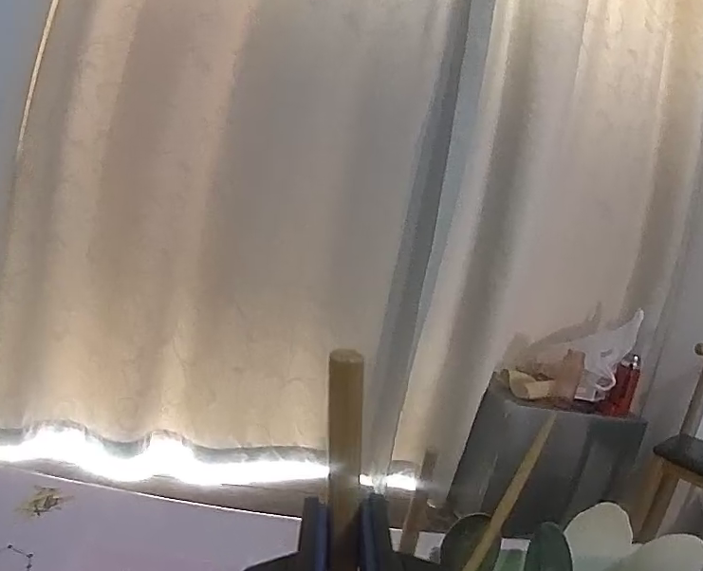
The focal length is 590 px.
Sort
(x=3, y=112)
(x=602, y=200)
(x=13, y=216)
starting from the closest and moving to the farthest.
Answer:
(x=3, y=112) < (x=13, y=216) < (x=602, y=200)

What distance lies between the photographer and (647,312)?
1.764 metres

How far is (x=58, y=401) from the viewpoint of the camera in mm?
1381

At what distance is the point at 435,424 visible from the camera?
1651 mm

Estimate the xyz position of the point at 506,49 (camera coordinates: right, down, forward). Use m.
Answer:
(0.436, -0.682, 1.544)

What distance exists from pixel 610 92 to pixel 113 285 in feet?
5.052

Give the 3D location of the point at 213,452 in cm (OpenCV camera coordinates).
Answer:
(-37.5, 44.9, 151.9)

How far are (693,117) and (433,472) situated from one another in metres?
1.464

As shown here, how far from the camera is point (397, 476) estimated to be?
1.667 m

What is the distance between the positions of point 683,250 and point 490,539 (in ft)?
5.959

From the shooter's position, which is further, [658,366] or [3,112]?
[658,366]

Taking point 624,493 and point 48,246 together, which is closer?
point 48,246

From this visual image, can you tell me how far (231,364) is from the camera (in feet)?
4.924

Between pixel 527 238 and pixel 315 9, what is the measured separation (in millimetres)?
838

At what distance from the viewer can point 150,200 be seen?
140.1 cm

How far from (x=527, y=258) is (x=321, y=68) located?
76.0 cm

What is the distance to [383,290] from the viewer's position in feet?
5.236

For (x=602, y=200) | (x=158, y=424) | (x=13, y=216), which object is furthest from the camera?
(x=602, y=200)

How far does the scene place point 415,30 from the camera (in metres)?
1.494

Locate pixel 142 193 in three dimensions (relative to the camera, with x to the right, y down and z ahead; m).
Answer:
(-0.515, -0.240, 1.396)

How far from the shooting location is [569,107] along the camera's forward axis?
1570mm

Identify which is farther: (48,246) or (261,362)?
(261,362)

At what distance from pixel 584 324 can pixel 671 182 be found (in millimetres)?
584
